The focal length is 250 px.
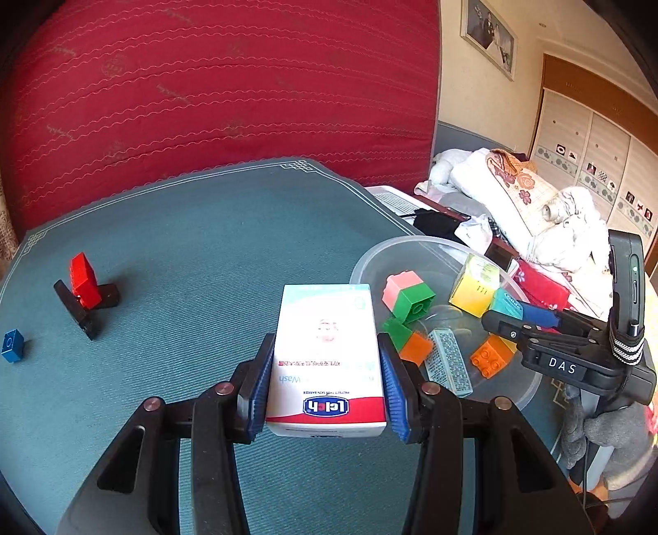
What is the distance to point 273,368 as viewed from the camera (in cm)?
9.7

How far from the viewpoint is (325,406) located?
85 millimetres

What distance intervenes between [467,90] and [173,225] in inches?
79.66

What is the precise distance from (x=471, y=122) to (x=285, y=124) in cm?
166.7

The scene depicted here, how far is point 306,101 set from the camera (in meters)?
0.607

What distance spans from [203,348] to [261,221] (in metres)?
0.209

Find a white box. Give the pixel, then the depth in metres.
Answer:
(326, 353), 0.101 metres

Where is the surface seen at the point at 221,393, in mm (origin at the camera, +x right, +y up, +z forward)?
(-35, -40, 73)

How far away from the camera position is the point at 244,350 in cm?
19.9

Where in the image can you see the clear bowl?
(411,243)

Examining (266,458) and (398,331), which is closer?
(266,458)

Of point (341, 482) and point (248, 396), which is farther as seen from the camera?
point (341, 482)

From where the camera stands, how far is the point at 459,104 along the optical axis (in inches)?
50.72

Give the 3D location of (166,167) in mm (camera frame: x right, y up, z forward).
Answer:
(-384, 263, 489)

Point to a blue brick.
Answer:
(12, 345)

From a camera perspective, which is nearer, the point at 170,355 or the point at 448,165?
the point at 170,355

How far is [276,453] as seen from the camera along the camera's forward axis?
140mm

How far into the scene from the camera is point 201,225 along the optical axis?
0.326 metres

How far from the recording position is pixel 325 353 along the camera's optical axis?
3.97 inches

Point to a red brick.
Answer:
(84, 280)

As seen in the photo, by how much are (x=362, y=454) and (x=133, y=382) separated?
19.1cm

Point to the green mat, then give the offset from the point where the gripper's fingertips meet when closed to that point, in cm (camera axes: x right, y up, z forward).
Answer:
(197, 246), offset (-16.1, 7.1, 16.1)
